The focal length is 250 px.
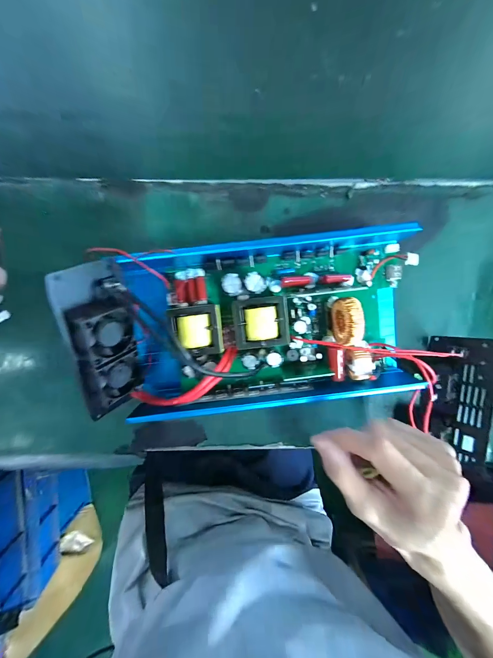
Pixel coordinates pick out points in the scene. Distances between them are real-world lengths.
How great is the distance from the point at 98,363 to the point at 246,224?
0.608ft

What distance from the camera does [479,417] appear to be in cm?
24.2

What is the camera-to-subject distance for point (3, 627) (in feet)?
1.60

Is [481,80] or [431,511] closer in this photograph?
[431,511]

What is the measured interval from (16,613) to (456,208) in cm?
100.6

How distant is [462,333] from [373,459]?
0.19m

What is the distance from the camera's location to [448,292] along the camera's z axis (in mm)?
274

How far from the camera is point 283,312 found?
8.76 inches

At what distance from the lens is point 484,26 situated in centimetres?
56.7

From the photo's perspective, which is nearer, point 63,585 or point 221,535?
point 221,535

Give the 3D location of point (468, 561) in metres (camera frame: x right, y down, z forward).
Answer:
(0.187, 0.195, 0.213)

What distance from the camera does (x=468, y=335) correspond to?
270 mm

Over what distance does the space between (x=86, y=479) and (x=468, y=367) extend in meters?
1.29

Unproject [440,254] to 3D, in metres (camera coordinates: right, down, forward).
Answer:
(0.208, -0.080, 0.272)

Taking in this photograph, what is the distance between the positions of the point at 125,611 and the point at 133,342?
1.107ft

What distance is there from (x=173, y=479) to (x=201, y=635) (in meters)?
0.20

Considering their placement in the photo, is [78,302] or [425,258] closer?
[78,302]

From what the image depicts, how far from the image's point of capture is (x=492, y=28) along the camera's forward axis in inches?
22.00

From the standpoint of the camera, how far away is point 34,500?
692 mm

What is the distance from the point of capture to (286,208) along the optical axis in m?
0.26

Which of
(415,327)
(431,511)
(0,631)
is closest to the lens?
(431,511)

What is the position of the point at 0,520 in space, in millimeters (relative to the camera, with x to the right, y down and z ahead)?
(-559, 435, 576)

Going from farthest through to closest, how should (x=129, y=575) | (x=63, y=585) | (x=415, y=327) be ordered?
1. (x=63, y=585)
2. (x=129, y=575)
3. (x=415, y=327)
